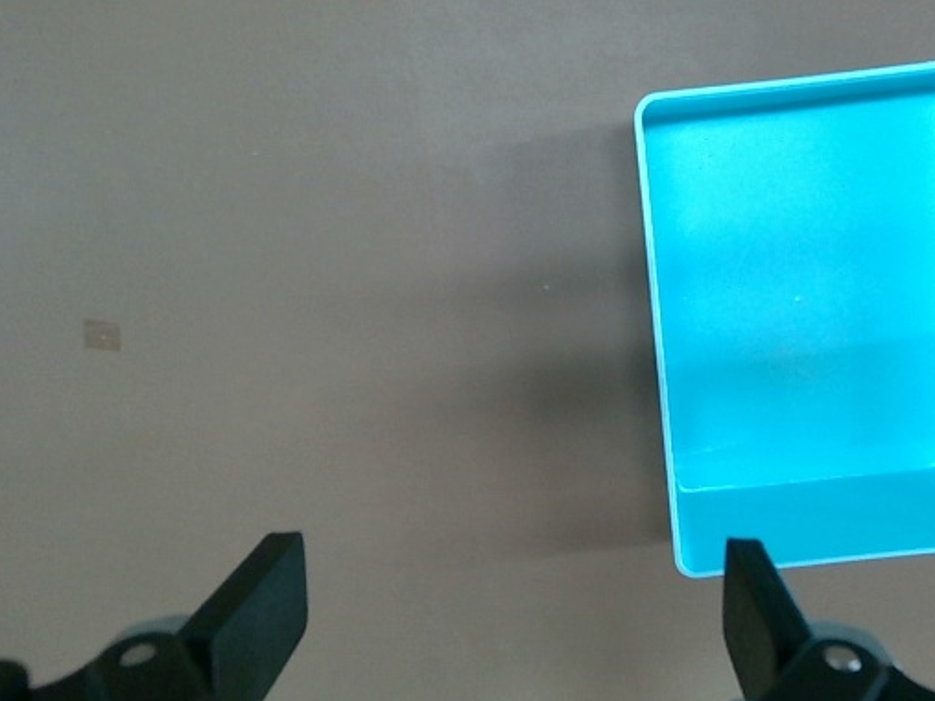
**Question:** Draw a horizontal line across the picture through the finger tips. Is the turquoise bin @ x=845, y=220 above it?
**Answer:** Yes.

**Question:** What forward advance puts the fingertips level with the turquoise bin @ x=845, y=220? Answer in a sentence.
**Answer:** Along where the gripper points, the separation between its tips and the turquoise bin @ x=845, y=220 is 375 millimetres.

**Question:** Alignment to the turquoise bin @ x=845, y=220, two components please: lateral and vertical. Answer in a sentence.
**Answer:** In the plane perpendicular to the gripper's axis, the tool must move to align with the turquoise bin @ x=845, y=220 by 220 millimetres right and 73 millimetres up.

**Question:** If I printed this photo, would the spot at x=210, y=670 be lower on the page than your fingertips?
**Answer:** Yes.

